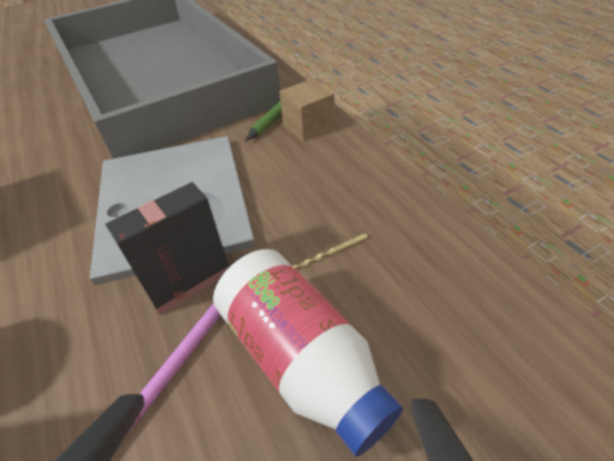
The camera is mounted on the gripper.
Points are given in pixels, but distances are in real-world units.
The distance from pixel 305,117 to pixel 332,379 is 0.248 m.
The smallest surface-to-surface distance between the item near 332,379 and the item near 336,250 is 0.016 m.
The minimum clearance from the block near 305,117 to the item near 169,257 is 0.148 m.
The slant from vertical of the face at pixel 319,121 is 0 degrees.
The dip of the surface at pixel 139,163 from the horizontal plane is 0 degrees.
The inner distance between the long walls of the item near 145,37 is 0.158 m.
